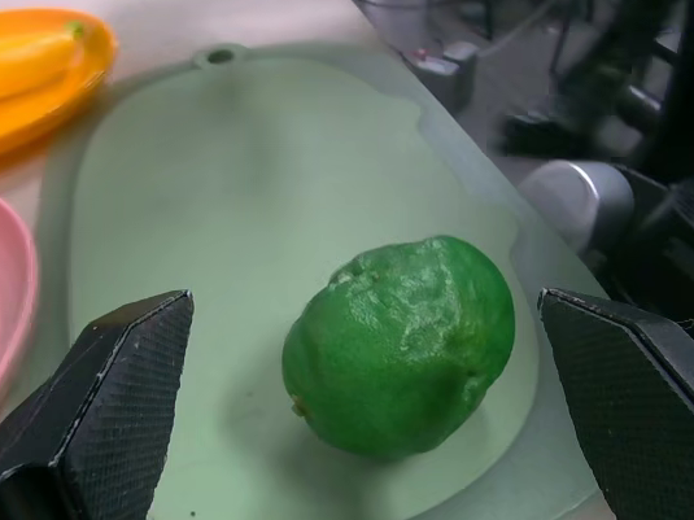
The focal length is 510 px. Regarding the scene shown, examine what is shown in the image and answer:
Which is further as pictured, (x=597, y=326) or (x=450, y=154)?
(x=450, y=154)

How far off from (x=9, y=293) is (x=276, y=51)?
0.23m

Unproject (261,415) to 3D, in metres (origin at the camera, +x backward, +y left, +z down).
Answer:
(-0.158, 0.027, 0.049)

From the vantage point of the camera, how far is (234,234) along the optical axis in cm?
21.6

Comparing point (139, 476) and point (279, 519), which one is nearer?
point (139, 476)

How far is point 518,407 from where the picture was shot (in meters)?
0.16

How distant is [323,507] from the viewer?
0.461ft

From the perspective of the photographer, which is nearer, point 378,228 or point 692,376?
point 692,376

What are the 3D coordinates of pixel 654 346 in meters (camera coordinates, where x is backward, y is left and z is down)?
(-0.072, -0.043, 0.012)

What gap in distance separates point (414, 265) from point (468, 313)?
0.060 ft

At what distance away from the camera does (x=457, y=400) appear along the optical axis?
0.12 metres

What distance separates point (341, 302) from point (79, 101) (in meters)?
0.24

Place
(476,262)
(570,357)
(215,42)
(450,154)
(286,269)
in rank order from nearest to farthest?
(570,357) < (476,262) < (286,269) < (450,154) < (215,42)

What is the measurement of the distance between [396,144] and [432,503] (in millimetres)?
170

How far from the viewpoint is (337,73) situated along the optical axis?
12.20 inches

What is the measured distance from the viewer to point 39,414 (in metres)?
0.06

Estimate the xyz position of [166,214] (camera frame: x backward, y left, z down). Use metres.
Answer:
(-0.225, 0.081, -0.020)

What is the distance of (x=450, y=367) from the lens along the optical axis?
0.12 meters

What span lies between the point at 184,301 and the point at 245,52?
28.4 centimetres

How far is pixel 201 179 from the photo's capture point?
0.24m

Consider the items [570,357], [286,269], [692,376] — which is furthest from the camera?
[286,269]

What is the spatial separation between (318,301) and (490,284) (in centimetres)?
4.6

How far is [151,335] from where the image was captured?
79 millimetres
